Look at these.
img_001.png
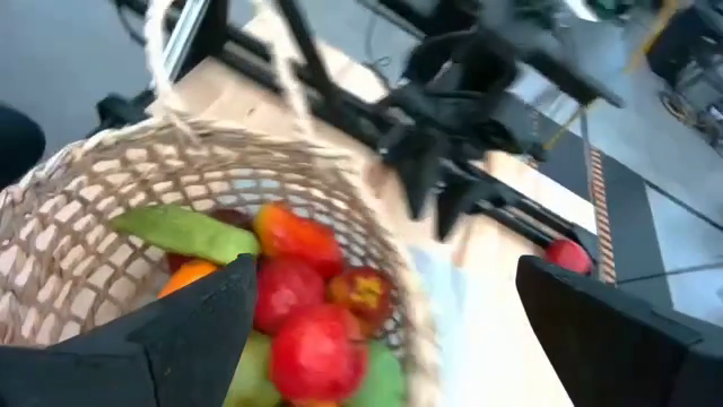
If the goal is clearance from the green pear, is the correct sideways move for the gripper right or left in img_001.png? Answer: right
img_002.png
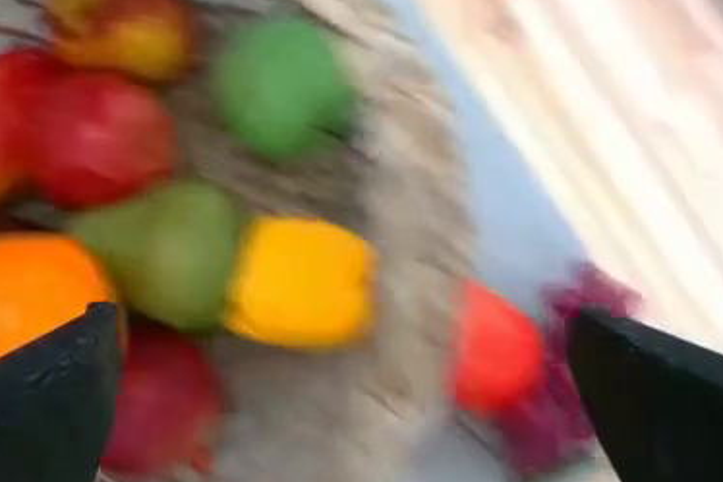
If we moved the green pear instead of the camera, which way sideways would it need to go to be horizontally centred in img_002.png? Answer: right
